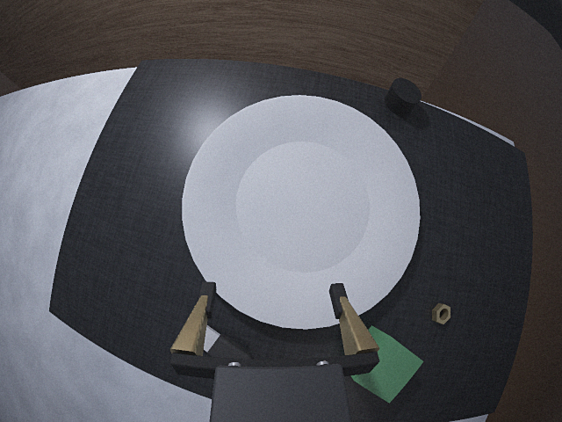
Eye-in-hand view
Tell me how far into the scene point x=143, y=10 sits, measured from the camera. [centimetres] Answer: Roughly 46.0 centimetres.
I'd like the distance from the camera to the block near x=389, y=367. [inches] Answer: Roughly 6.5 inches.
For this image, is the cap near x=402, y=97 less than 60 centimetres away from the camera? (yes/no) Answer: Yes.
